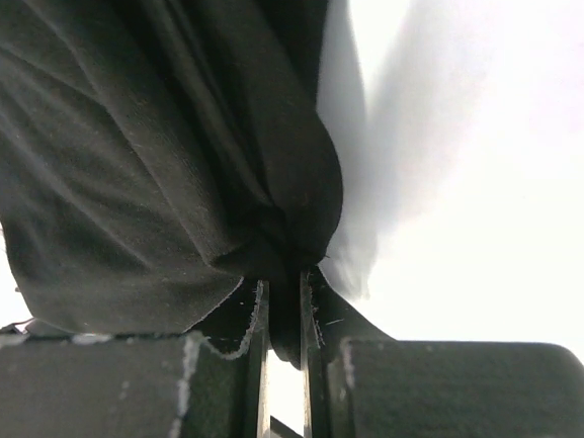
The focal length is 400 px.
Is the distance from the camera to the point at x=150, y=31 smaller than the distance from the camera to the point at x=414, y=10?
No
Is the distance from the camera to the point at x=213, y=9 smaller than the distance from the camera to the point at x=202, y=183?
Yes
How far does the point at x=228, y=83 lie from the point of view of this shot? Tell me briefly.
The distance between the lens and the point at x=228, y=83 is 112 mm.
